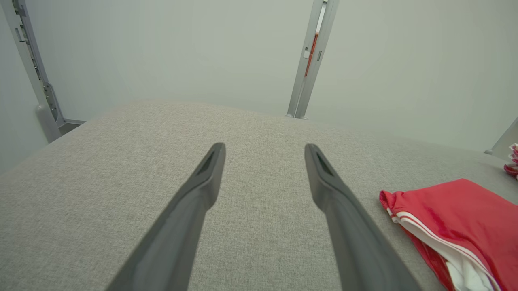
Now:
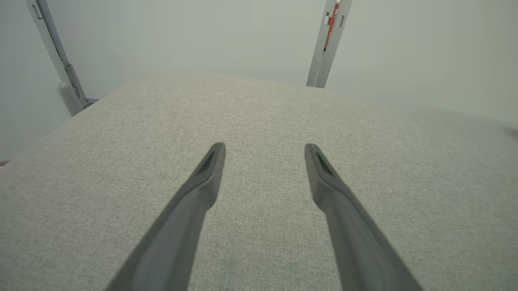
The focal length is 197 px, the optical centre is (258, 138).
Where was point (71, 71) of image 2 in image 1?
[50, 91]
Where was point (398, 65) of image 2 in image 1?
[371, 96]
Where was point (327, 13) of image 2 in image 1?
[306, 48]
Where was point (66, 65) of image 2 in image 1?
[46, 85]
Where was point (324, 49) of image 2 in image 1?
[304, 80]
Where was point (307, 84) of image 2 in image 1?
[288, 112]
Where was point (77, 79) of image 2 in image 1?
[56, 99]
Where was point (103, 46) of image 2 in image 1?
[86, 68]
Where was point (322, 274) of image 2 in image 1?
out of view
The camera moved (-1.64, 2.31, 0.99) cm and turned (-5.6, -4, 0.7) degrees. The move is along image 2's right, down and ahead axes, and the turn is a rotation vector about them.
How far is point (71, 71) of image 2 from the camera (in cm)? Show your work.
Same point in image 1: (50, 91)
Lens distortion: too large to triangulate
Depth by eye ≈ 82.6 cm
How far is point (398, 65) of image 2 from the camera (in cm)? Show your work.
Same point in image 1: (371, 96)
Lens distortion: small
With the camera's turn undone = (371, 96) rotated by (5.6, 4, -0.7) degrees = (393, 71)
Parallax in y = 71 - 65 = 6 px, too small to triangulate
Depth by eye ≈ 71.9 cm
